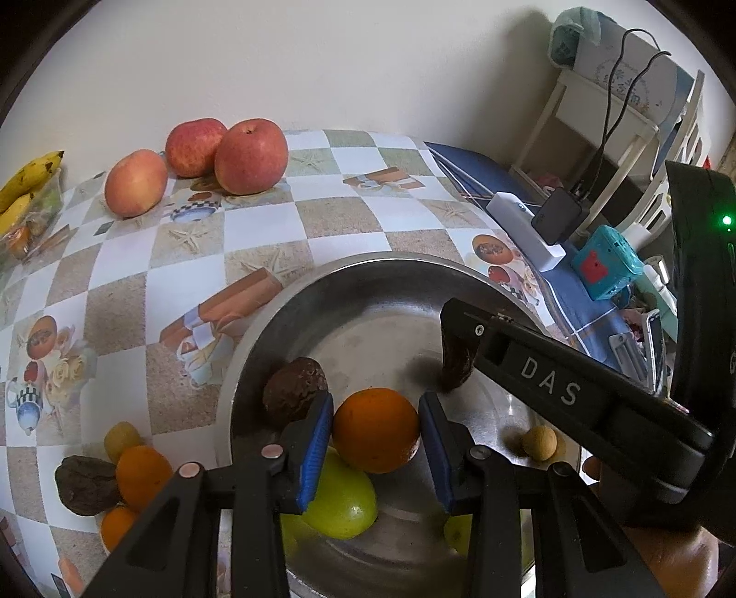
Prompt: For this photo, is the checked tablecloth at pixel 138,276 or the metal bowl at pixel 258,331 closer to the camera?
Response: the metal bowl

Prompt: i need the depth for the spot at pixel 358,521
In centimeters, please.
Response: 10.5 centimeters

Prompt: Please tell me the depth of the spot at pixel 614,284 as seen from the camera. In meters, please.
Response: 0.269 meters

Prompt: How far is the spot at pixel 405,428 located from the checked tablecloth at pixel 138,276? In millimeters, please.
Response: 217 millimeters

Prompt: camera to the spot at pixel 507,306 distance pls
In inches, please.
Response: 7.9 inches

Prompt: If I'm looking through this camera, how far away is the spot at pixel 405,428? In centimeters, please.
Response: 10.6 centimeters

